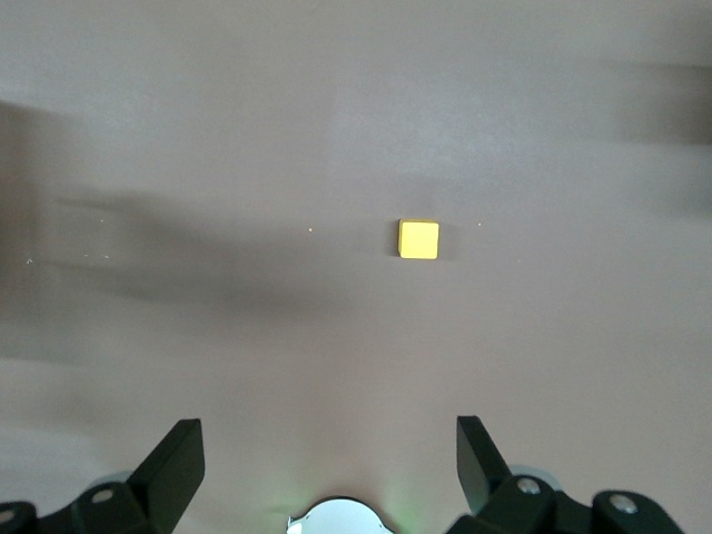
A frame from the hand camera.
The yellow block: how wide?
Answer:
I'd put it at 5.0 centimeters.
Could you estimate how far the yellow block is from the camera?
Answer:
57.4 centimeters from the camera.
